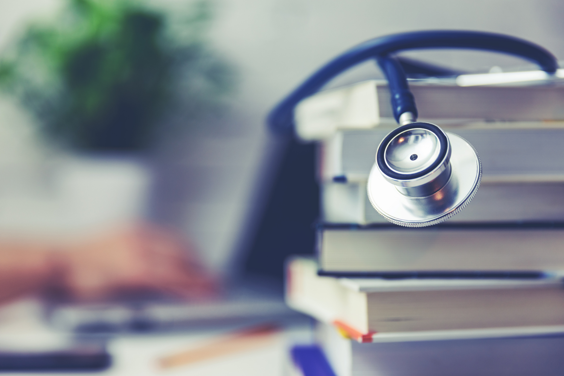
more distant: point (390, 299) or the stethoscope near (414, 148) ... Point (390, 299).
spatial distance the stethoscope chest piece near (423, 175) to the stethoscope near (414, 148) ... 1.7 cm.
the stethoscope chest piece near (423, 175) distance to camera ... 24.3 cm.
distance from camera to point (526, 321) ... 30.6 cm.
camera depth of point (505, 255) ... 31.5 cm.
